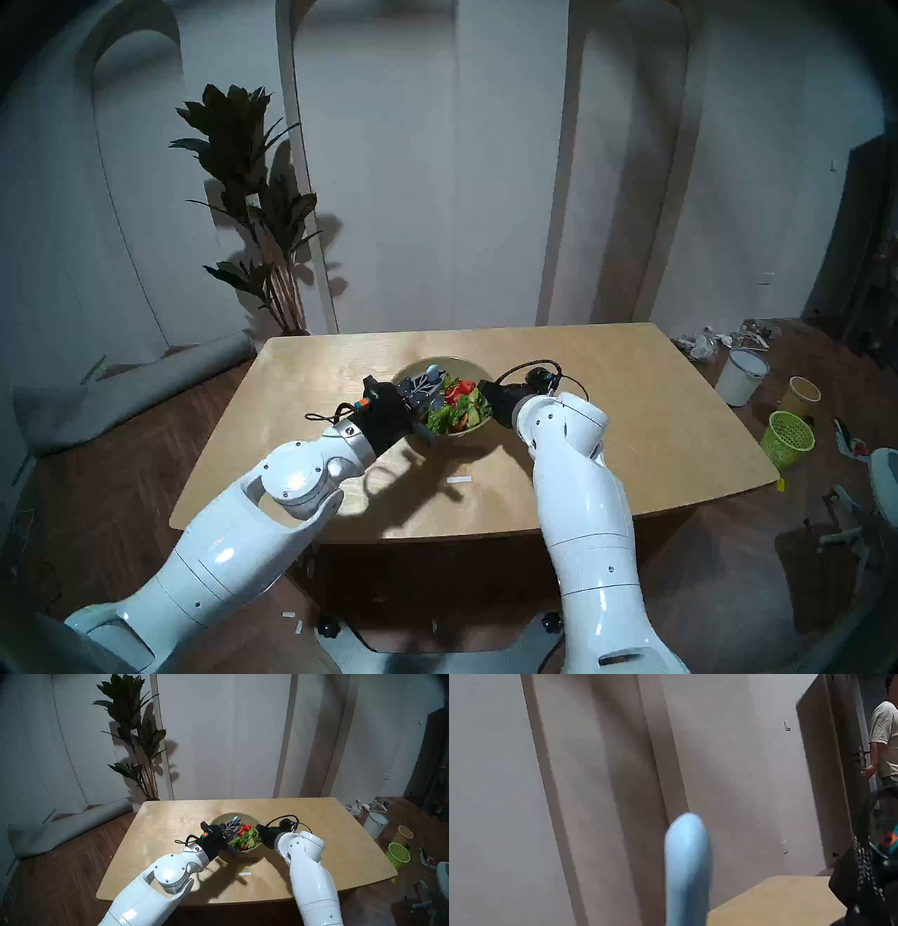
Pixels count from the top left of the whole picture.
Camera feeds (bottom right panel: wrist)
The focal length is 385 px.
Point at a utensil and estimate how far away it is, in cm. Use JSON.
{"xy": [688, 885], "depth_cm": 8.7}
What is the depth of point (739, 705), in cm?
252.6
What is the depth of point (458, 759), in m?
1.297
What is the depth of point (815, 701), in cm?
392.8
